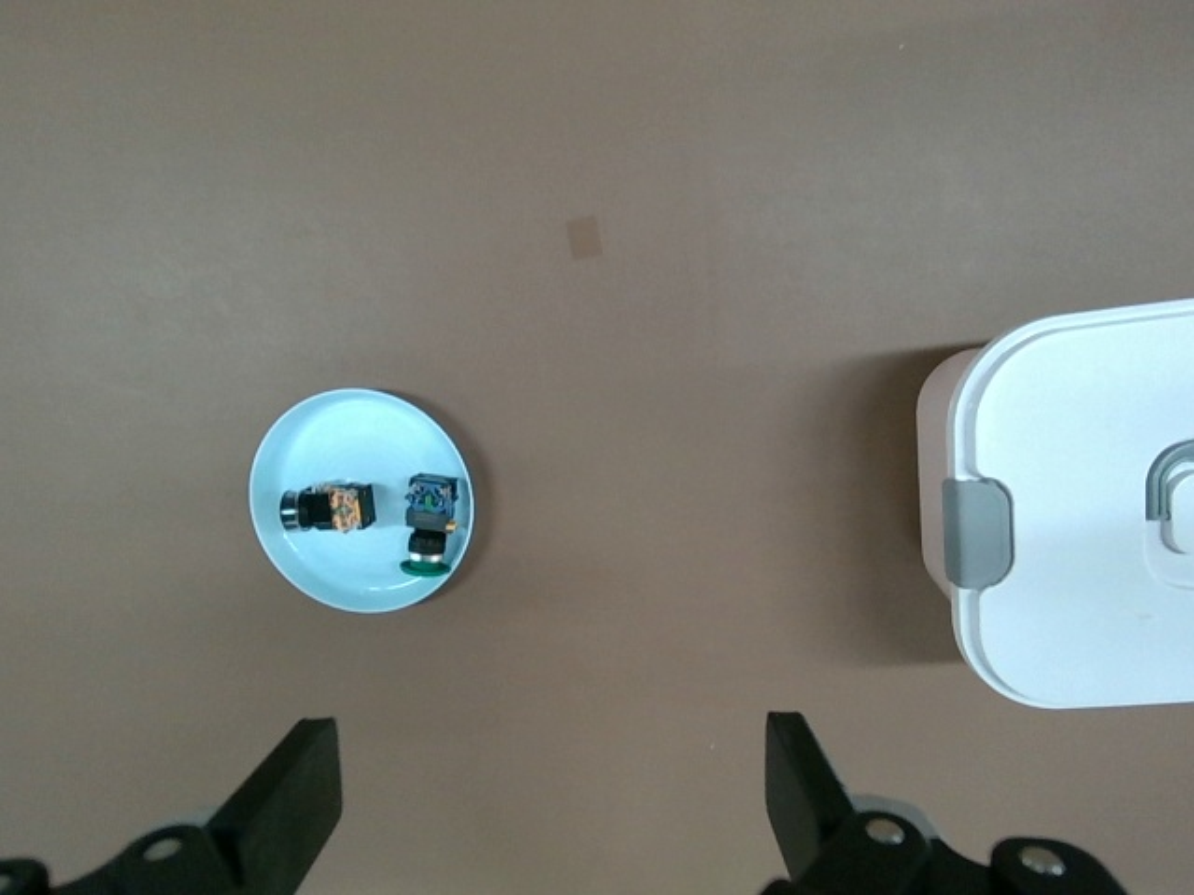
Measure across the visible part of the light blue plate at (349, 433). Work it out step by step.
True span ≈ 18.2 cm
Opposite edges: (285, 576), (437, 424)
Span in pixels = √((437 - 285)² + (576 - 424)²) = 215 px
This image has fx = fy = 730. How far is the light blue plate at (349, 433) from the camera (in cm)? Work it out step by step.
Depth = focal length × true span / span in pixels = 730 × 18.2 / 215 = 61.8 cm
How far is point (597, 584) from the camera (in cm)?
59.8
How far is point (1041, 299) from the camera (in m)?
0.538
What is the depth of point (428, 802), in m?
0.642
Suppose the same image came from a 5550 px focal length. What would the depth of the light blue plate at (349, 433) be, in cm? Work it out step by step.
Depth = focal length × true span / span in pixels = 5550 × 18.2 / 215 = 469.8 cm
